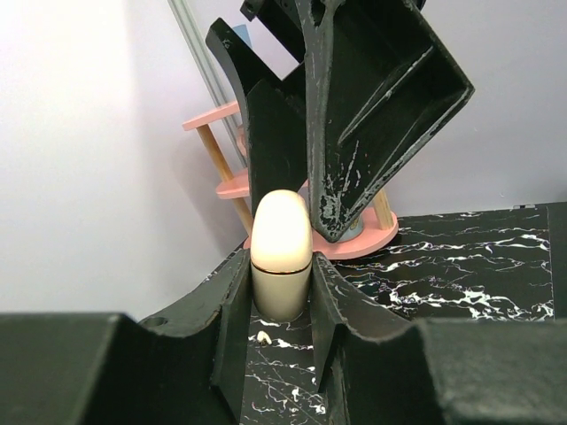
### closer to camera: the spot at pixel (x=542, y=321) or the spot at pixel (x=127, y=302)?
the spot at pixel (x=542, y=321)

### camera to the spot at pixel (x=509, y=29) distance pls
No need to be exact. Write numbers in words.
twenty-three inches

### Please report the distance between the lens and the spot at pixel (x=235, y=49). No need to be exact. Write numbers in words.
eight inches

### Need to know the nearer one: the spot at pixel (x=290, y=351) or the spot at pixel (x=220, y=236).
the spot at pixel (x=290, y=351)

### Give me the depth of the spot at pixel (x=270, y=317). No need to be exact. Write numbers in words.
five inches

